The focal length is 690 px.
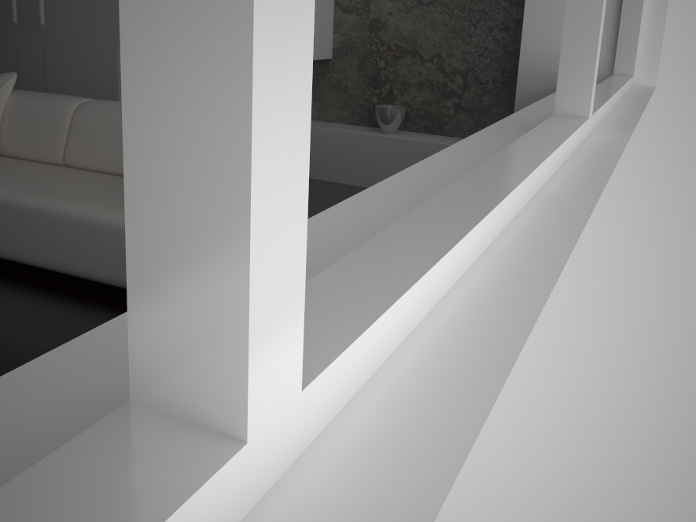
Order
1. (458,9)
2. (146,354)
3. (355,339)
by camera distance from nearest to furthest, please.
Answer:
(146,354) → (355,339) → (458,9)

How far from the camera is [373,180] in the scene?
4889mm

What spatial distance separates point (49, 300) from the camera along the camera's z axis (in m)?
2.92

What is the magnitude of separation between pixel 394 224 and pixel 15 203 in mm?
2506

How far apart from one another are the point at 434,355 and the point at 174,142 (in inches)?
16.6

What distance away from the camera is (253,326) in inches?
19.4

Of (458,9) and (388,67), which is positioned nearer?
(458,9)

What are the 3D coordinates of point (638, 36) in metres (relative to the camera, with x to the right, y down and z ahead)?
(1.65, -1.27, 3.83)

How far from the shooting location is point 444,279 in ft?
3.05

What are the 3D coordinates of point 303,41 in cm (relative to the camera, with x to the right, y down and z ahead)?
(-3, -15, 47)

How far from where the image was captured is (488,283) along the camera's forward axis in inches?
38.9

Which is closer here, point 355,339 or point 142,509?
point 142,509

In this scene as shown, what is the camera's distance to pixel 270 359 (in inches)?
20.7

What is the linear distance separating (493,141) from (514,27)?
273cm

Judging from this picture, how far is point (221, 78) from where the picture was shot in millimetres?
436

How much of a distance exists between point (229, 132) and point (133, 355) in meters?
0.20

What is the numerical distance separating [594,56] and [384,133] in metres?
2.79

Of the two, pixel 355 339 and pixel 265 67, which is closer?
pixel 265 67

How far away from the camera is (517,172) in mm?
1392

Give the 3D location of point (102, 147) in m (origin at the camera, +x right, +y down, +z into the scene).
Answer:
(-1.25, -0.57, 3.46)

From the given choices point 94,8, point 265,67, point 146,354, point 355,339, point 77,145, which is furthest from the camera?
point 94,8

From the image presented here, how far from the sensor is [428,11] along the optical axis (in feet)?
15.2

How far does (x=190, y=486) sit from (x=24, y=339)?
2.39m
